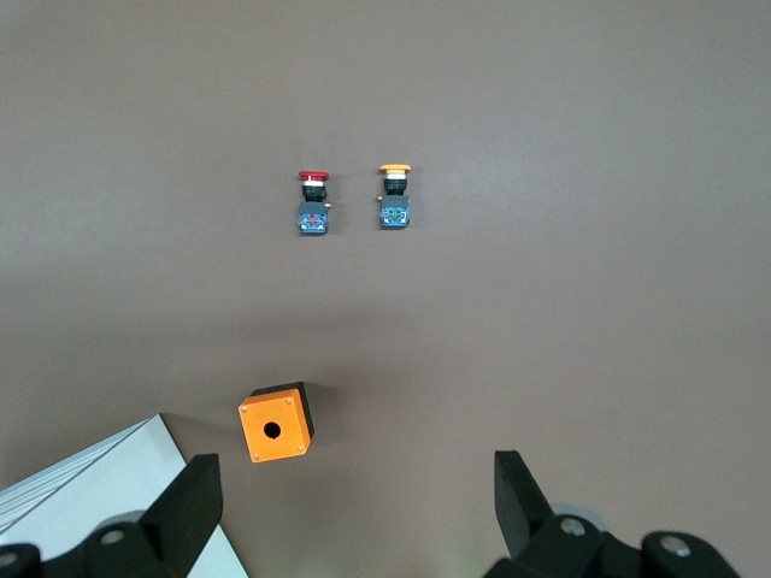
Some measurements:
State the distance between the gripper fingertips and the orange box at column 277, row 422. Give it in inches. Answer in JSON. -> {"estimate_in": 18}
